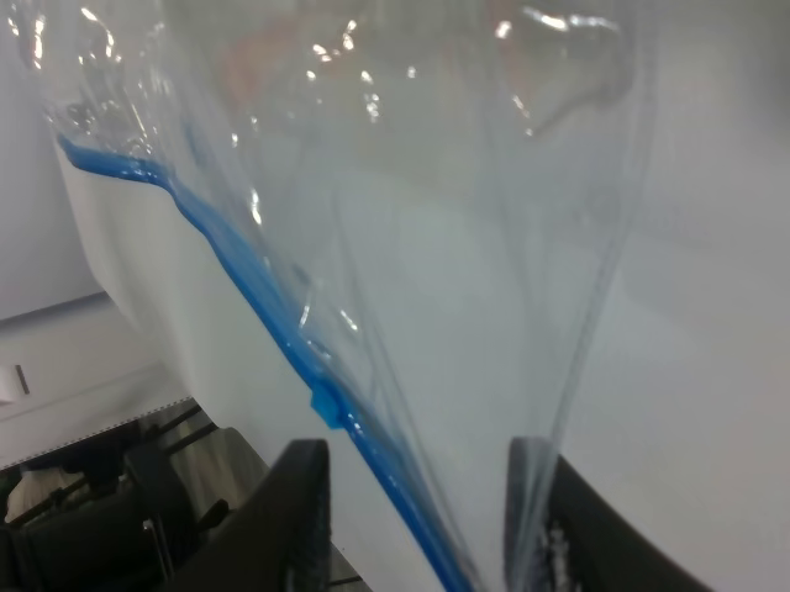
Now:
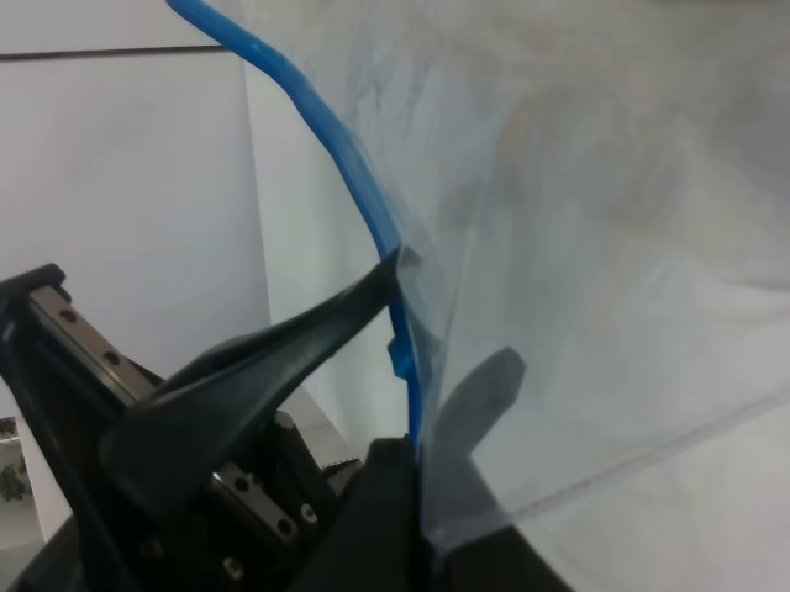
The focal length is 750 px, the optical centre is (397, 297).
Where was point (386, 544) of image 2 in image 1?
on the gripper
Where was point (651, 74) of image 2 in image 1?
out of view
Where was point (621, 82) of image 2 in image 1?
out of view
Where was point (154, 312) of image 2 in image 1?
out of view
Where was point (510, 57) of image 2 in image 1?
out of view
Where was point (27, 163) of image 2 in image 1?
out of view
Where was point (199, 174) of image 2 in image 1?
out of view
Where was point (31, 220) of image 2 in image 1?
out of view
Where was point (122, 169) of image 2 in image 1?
out of view
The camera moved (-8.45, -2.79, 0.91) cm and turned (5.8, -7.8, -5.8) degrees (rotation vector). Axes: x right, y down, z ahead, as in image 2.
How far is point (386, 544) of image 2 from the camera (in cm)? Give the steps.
Same point in image 1: it moves with the camera, so can't triangulate
Estimated depth ≈ 8.6 cm
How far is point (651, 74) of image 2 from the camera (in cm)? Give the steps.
Same point in image 1: out of view, so can't triangulate
Estimated depth ≈ 27.2 cm
